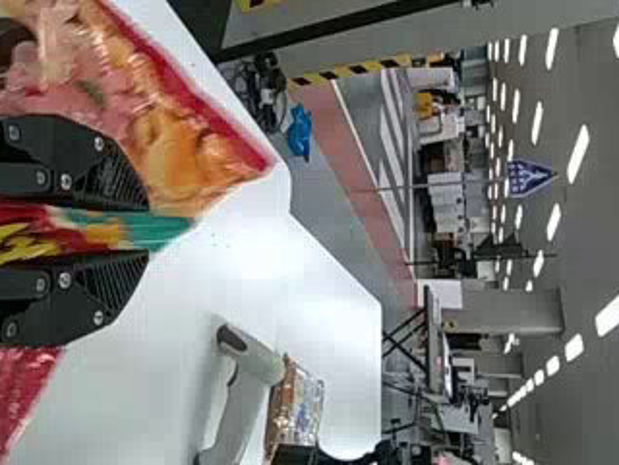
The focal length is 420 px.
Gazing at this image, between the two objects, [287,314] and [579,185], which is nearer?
[287,314]

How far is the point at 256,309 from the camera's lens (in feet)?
2.023

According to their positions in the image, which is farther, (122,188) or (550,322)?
(550,322)

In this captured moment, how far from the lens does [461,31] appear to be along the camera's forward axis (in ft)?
7.720

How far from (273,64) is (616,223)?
465.5 centimetres

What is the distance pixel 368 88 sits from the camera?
214.30 inches

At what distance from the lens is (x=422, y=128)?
8905 millimetres

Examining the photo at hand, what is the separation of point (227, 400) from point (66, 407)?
0.666ft

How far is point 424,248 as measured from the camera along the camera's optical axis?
354.39 inches

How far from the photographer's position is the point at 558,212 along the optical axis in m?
7.218

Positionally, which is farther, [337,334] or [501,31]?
[501,31]

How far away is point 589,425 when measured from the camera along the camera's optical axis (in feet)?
18.990

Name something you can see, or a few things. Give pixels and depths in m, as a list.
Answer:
- bag (171,144): 0.276 m

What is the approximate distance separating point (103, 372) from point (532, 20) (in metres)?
2.619

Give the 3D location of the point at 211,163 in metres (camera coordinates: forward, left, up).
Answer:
(0.288, 0.068, 0.048)

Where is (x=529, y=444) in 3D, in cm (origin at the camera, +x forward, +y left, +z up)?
(771.6, -389.0, -378.1)

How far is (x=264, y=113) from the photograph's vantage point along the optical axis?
245.2 centimetres

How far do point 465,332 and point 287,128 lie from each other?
21.648ft
